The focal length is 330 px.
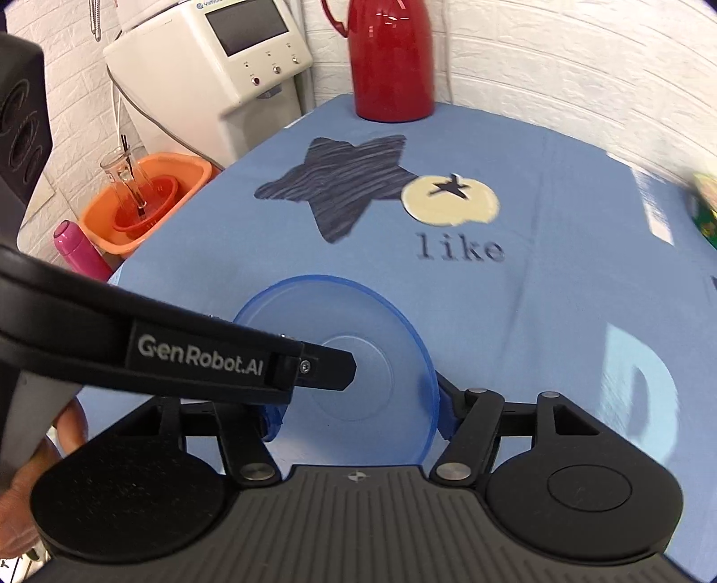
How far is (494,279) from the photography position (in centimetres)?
28.2

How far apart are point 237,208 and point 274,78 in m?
0.311

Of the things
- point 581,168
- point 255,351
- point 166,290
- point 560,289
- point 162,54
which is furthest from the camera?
point 162,54

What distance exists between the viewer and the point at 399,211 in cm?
34.8

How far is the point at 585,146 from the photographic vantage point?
1.395ft

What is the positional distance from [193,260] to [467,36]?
53.9 centimetres

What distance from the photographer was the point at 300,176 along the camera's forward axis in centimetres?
41.2

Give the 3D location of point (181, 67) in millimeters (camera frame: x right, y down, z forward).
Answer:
(-318, -404, 439)

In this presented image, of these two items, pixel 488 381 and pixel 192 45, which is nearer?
pixel 488 381

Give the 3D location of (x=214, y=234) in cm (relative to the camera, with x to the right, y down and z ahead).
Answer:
(-16.7, -6.7, 36.2)

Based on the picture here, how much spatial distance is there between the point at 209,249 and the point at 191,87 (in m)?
0.374

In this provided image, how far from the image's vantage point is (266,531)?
4.0 cm

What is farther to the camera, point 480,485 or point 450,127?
point 450,127

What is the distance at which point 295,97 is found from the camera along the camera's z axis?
0.659 meters

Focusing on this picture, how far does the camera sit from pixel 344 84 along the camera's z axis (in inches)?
23.75

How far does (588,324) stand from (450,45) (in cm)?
49.5

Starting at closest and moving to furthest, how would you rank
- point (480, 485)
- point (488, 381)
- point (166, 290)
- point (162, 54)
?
point (480, 485) → point (488, 381) → point (166, 290) → point (162, 54)

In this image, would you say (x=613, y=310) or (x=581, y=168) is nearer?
(x=613, y=310)

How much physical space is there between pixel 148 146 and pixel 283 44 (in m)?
0.471

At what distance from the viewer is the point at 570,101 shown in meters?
0.403

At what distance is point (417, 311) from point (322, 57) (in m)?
0.601

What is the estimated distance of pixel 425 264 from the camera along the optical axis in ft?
0.985

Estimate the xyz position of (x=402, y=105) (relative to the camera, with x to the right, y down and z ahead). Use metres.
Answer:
(0.071, -0.298, 0.472)
